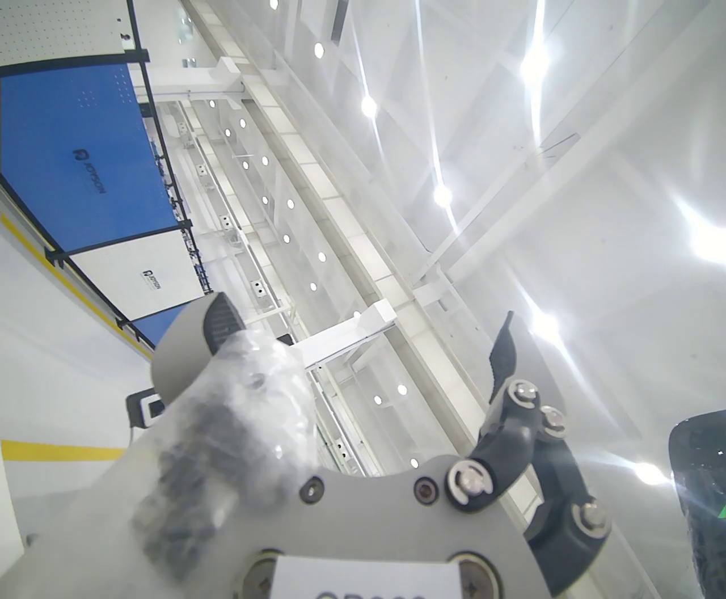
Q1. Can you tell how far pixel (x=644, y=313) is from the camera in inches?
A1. 136.5 in.

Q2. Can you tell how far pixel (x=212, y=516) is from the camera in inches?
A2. 2.5 in.

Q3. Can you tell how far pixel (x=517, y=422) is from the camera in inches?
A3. 2.9 in.

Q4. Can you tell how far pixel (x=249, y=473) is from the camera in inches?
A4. 2.5 in.

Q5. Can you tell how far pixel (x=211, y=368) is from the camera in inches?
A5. 3.2 in.

